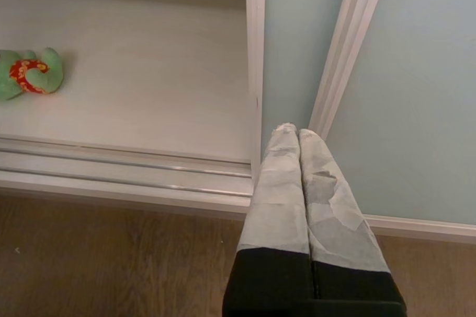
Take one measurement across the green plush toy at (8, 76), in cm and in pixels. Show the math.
True span ≈ 10.7 cm
Endpoints: (7, 50), (9, 98)
Span in the image = √((9 − 7)² + (98 − 50)²) = 48 px
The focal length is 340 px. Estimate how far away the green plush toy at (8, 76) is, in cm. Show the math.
Distance = focal length × true span / span in the image = 340 × 10.7 / 48 = 75.8 cm
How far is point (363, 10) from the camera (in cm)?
24.0
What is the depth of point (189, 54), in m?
0.829
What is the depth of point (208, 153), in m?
0.719
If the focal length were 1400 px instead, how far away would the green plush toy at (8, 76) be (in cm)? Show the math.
Distance = focal length × true span / span in the image = 1400 × 10.7 / 48 = 312.1 cm
